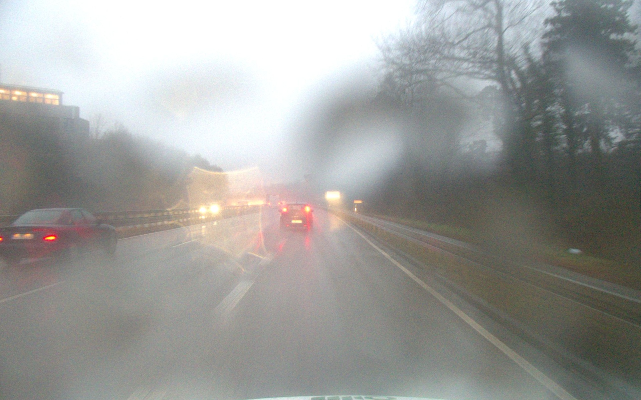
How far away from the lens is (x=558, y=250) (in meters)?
18.3

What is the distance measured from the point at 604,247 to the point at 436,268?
8.23m

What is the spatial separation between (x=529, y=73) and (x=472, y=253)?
21.6 metres

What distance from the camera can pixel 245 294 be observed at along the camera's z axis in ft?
28.7

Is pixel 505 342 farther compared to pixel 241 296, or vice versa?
pixel 241 296

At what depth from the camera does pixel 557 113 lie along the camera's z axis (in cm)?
3197

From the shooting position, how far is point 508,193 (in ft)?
102

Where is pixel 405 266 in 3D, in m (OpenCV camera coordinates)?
(1.95, 1.61, 13.11)

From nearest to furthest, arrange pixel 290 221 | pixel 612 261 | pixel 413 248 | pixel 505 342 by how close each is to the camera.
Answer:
pixel 505 342 < pixel 612 261 < pixel 413 248 < pixel 290 221

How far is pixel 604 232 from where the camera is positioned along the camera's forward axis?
56.4 feet

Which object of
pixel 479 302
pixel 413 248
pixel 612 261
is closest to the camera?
pixel 479 302

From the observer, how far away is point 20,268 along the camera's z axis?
1147cm

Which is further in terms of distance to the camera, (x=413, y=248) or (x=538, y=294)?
(x=413, y=248)

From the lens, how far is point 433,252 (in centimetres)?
1315

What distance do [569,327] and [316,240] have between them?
66.3 ft

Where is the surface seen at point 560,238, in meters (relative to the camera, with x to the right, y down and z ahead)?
(8.61, 1.45, 19.81)

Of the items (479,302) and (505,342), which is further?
(479,302)

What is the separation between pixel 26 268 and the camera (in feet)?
37.8

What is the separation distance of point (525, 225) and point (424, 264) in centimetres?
1241

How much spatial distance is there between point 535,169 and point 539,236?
45.9 ft

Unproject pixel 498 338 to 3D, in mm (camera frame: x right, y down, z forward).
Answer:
(2036, 1596, 6341)

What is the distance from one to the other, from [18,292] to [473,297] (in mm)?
7811

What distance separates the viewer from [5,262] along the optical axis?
11290mm
